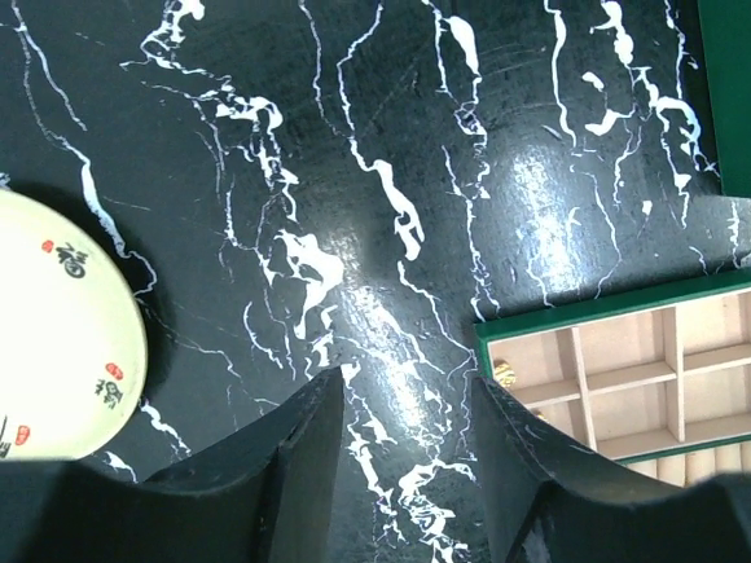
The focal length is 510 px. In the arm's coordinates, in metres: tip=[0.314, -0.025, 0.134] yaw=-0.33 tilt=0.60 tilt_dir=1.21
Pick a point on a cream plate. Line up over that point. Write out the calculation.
Cream plate: pixel (73, 355)
Where the gripper would land: (407, 291)
Error right in the picture ≈ -0.182 m
Error up in the picture ≈ -0.037 m
Picture right, in the arm's axes = (cos(yaw), sin(yaw)) = (cos(-0.33), sin(-0.33)) = (0.946, -0.324)
Picture up, in the arm's axes = (-sin(yaw), cos(yaw)) = (0.324, 0.946)
Move = error right × picture right + error up × picture up = -0.182 × (0.946, -0.324) + (-0.037) × (0.324, 0.946) = (-0.184, 0.024) m
Target = tip + move = (0.314, -0.025) + (-0.184, 0.024) = (0.130, -0.001) m
Distance to move = √((-0.184)² + 0.024²) = 0.186 m
Lined up to begin with (within 0.02 m)? 0.186 ≥ 0.02, so no
